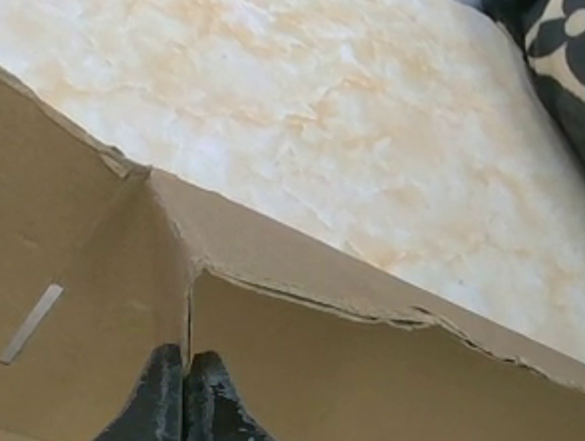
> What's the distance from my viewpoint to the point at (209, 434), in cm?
~9.9 cm
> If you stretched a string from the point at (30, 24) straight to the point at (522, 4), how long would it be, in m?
~0.403 m
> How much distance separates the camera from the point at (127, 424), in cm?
~10.2 cm
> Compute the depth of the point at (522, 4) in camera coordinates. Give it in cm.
~64.0 cm
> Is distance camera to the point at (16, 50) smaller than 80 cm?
yep
